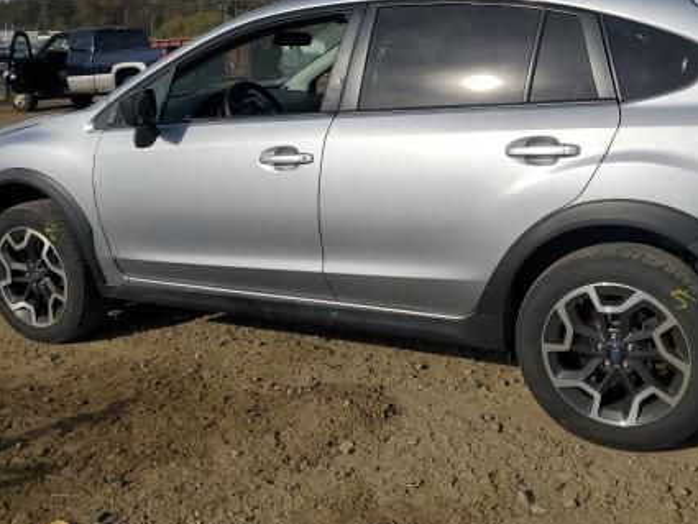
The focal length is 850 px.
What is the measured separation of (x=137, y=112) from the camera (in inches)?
152

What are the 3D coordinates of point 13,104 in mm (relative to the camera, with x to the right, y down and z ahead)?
(-7145, -3389, 18648)

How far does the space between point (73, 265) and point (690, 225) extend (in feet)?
9.59

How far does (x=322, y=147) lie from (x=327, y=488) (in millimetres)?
1336

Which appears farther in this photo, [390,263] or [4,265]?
[4,265]

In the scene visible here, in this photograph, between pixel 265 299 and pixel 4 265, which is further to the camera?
pixel 4 265

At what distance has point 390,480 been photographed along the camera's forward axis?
10.1 ft

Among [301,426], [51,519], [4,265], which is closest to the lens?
[51,519]

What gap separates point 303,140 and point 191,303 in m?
1.06

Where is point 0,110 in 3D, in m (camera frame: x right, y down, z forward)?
(-7.85, -3.44, 19.76)

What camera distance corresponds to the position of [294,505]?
2.94 meters

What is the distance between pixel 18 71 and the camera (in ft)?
59.1

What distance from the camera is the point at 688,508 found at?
275 centimetres

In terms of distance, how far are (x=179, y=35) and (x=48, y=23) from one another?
39.9m

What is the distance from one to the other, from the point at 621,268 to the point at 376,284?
1.02 metres

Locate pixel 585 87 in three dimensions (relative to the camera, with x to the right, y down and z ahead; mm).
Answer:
(862, -635, 3011)

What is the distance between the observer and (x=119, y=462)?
129 inches

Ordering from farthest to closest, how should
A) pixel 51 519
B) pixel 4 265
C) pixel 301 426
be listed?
pixel 4 265
pixel 301 426
pixel 51 519

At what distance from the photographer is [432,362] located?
4021 millimetres

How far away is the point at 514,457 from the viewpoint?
10.3 feet

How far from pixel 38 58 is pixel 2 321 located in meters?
14.6

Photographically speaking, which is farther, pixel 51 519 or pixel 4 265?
pixel 4 265

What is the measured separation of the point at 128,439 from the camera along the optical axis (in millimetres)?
3461
